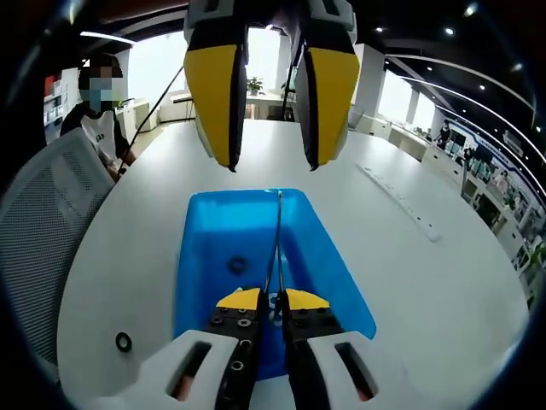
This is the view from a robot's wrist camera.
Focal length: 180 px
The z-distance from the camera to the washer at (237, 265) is 17.4 centimeters.
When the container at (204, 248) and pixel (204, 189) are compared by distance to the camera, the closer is the container at (204, 248).
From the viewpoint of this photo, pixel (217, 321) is 6.6 centimeters away.
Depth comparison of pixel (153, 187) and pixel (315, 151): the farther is pixel (153, 187).
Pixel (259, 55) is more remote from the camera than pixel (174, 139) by 241.1 centimeters.
